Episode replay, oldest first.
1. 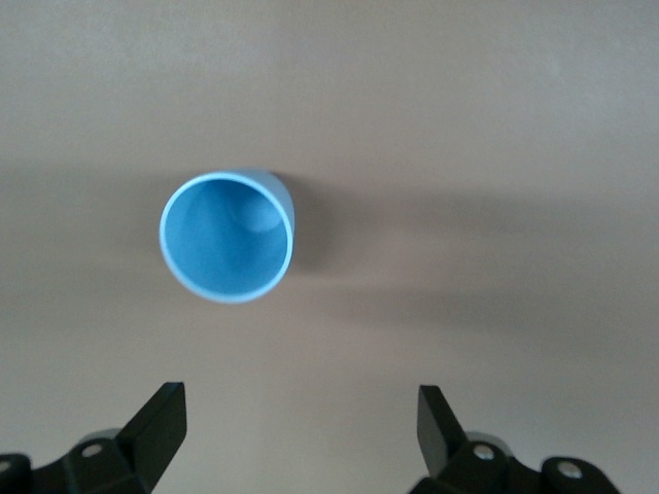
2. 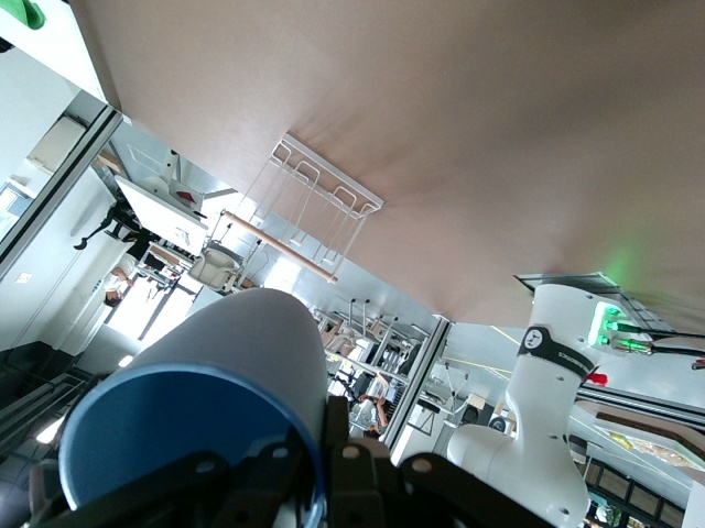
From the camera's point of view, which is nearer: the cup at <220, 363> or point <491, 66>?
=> The cup at <220, 363>
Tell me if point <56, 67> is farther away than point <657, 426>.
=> No
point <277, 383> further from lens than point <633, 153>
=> No
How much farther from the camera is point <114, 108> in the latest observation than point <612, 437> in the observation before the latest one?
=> 70.2cm
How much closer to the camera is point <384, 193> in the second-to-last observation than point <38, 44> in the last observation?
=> 61.6cm
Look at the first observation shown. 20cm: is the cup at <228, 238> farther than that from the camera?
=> Yes
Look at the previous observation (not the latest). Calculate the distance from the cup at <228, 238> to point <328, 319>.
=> ~11.5cm
